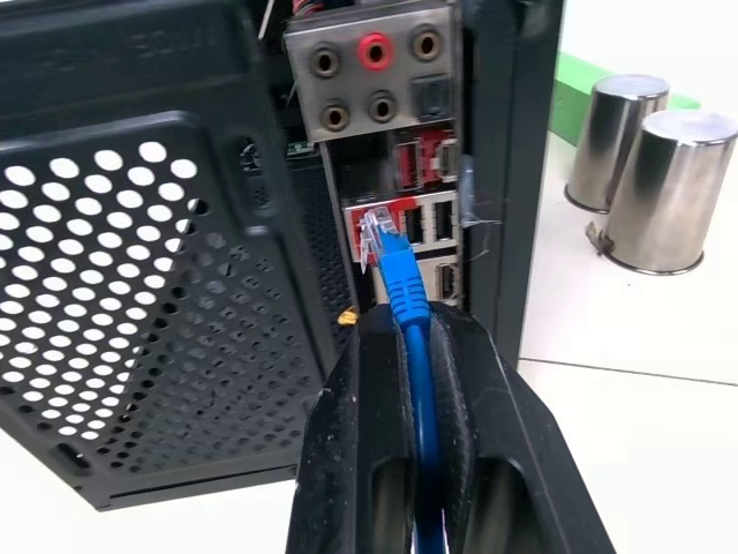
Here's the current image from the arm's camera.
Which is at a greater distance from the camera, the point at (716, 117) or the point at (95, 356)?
The point at (716, 117)
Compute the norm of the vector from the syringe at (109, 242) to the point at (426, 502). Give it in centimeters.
Not visible
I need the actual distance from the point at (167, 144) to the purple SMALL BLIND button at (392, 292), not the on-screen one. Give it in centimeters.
Not visible
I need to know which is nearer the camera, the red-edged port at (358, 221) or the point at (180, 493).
The red-edged port at (358, 221)
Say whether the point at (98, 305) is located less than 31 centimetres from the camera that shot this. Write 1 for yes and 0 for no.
1
